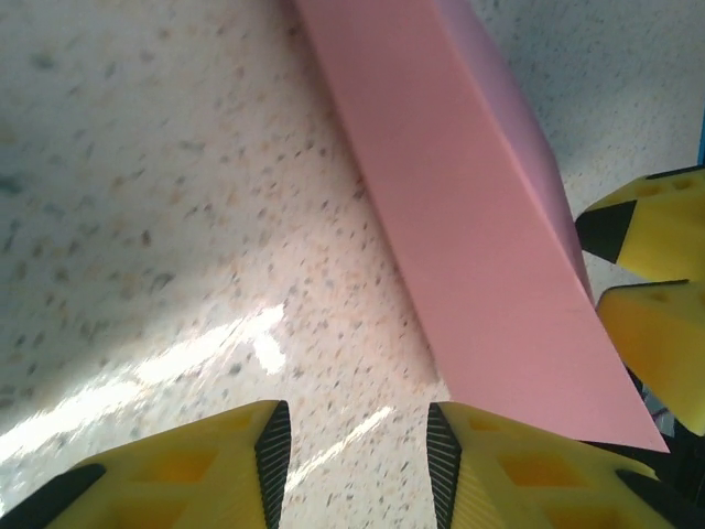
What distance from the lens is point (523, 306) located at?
131 mm

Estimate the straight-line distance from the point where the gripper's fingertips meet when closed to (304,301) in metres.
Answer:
0.06

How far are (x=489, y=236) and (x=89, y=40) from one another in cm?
11.1

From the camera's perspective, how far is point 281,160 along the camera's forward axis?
129 mm

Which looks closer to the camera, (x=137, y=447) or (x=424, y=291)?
(x=137, y=447)

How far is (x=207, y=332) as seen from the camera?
0.12 m

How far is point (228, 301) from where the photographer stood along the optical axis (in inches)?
4.95

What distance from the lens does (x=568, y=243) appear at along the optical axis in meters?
0.13

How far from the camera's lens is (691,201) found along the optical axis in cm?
15.8

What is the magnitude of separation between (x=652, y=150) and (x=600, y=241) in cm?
24.7

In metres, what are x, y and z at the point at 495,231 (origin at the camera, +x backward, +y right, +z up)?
(-0.123, 0.041, 0.009)

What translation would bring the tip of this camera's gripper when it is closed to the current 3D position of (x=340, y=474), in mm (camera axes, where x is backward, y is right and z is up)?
(-79, -6, -50)

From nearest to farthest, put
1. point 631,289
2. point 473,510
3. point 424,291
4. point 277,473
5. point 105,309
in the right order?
point 473,510 → point 277,473 → point 105,309 → point 631,289 → point 424,291

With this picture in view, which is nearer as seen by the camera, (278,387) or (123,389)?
(123,389)

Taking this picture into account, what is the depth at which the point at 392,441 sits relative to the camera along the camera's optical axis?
0.625ft

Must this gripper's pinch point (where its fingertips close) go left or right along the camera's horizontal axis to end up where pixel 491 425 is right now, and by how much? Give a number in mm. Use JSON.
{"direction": "right", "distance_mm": 23}

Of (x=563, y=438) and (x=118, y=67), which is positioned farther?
(x=118, y=67)

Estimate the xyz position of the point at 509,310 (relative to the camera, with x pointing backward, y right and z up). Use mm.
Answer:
(-135, 49, -15)

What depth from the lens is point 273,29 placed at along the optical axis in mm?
120

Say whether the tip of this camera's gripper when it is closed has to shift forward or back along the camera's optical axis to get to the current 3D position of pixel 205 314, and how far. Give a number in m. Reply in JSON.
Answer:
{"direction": "forward", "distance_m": 0.029}

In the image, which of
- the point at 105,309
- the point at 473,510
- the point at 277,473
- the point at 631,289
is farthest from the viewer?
the point at 631,289

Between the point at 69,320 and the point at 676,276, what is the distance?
21.1cm

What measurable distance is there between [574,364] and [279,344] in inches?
3.64

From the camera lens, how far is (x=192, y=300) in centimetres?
11.8

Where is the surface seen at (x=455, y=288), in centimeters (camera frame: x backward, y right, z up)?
(-14.4, 3.5, -0.8)

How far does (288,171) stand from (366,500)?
145 millimetres
